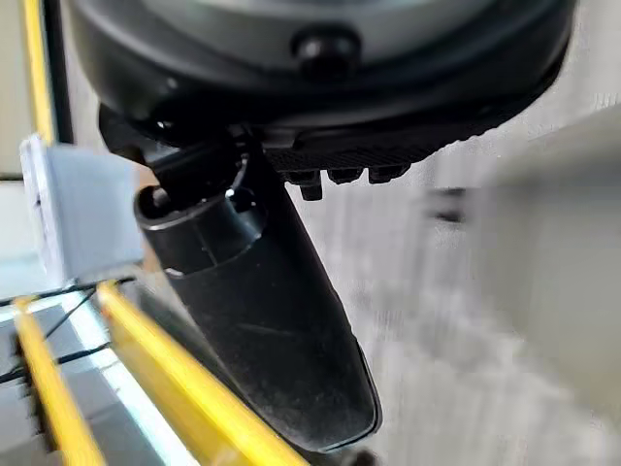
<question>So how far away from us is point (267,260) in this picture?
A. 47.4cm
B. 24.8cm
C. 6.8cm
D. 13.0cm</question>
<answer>C. 6.8cm</answer>
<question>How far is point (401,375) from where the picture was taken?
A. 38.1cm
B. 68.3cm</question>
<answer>B. 68.3cm</answer>
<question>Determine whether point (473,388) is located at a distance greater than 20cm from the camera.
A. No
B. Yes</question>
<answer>B. Yes</answer>
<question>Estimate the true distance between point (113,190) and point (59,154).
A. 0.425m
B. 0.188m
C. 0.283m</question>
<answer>B. 0.188m</answer>
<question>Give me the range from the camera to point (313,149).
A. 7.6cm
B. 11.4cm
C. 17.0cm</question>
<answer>A. 7.6cm</answer>
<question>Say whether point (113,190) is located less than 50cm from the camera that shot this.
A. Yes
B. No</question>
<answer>B. No</answer>
